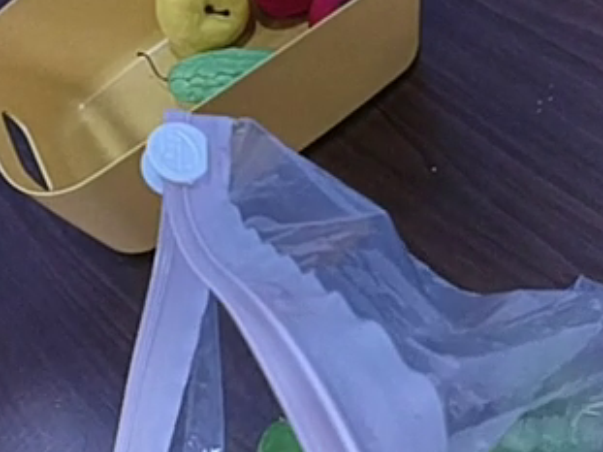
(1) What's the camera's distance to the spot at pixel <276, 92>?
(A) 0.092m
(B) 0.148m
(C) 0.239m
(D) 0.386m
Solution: (D) 0.386m
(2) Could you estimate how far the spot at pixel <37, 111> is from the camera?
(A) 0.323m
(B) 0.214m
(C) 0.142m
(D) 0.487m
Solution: (D) 0.487m
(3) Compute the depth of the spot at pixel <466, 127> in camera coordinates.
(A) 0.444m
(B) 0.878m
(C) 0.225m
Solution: (A) 0.444m
